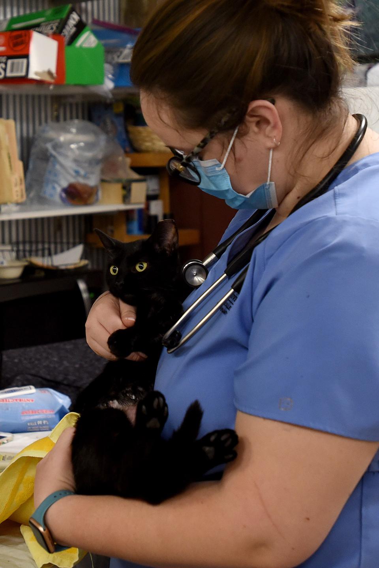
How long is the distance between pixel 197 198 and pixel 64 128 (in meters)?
1.07

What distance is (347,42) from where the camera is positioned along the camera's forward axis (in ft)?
2.76

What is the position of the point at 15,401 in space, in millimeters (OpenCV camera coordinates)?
(-409, 276, 1365)

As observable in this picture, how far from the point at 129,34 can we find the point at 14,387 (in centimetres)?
219

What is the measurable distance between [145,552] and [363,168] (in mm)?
564

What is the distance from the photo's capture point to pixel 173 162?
3.00 feet

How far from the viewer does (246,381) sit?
0.70 metres

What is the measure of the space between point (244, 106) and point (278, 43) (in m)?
0.09

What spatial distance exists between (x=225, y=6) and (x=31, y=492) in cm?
84

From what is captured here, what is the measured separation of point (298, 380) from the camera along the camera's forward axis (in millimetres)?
642

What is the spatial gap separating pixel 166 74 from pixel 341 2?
32 centimetres

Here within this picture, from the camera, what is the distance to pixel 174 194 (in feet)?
13.1

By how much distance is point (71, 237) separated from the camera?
12.1ft

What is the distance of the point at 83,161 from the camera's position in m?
2.94

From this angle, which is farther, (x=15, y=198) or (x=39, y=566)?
(x=15, y=198)

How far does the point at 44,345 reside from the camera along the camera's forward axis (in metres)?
2.03

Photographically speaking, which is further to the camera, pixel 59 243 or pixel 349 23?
pixel 59 243

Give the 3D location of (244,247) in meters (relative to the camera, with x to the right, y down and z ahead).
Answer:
(0.09, -0.06, 0.96)

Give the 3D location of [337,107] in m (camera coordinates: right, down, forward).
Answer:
(0.20, -0.24, 0.80)

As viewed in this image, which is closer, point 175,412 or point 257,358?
point 257,358

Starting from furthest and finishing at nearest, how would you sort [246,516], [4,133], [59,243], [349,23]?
[59,243] → [4,133] → [349,23] → [246,516]

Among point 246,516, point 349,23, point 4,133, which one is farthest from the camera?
point 4,133

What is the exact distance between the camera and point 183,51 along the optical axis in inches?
29.2
